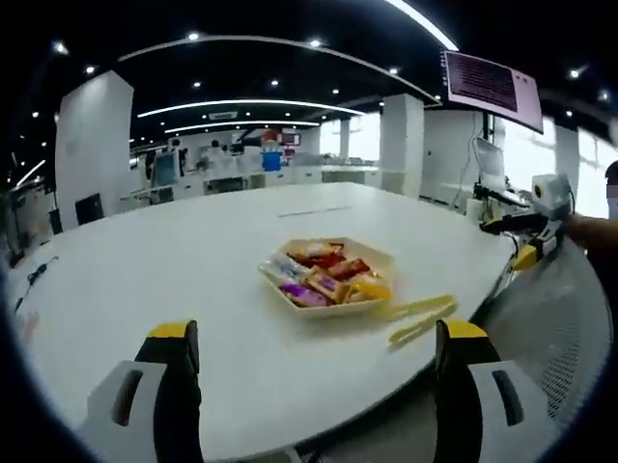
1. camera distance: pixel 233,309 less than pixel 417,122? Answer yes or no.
yes
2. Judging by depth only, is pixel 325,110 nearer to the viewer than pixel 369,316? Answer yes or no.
no
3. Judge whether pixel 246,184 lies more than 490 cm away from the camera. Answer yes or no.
no
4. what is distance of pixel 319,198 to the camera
91.8 cm
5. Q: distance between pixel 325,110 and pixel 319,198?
551.1 cm
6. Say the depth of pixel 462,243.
46.3 cm
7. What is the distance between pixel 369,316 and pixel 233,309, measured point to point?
18.4 cm
